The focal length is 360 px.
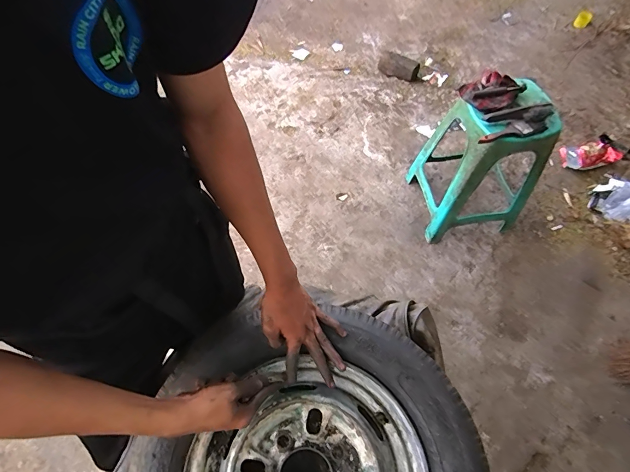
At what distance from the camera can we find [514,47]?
2.212m

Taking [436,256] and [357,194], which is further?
[357,194]

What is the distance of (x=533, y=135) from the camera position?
3.365 feet

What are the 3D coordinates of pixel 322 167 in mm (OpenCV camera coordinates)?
(29, -284, 1559)

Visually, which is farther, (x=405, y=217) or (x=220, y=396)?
(x=405, y=217)

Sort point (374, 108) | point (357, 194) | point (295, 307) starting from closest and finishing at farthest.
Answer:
1. point (295, 307)
2. point (357, 194)
3. point (374, 108)

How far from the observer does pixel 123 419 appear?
36.0 centimetres

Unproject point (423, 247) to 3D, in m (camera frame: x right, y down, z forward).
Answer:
(0.402, 0.047, 1.363)

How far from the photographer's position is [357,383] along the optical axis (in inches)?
21.68

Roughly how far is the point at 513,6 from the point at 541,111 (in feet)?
5.490

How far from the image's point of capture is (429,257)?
134.3cm

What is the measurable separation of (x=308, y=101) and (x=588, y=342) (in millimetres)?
1471

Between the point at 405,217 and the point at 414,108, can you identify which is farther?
the point at 414,108

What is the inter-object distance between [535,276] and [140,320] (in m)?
1.337

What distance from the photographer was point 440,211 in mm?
1287

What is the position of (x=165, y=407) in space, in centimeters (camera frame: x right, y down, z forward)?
(-16.8, 19.3, 39.2)

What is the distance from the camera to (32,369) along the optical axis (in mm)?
329

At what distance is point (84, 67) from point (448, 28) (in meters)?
2.729

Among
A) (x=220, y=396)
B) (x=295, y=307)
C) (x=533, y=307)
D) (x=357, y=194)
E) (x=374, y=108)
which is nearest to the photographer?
(x=220, y=396)

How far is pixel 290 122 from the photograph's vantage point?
1682 millimetres

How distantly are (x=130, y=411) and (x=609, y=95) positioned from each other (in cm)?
226.7

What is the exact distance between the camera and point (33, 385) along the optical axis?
0.320m

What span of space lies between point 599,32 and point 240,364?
2487 mm
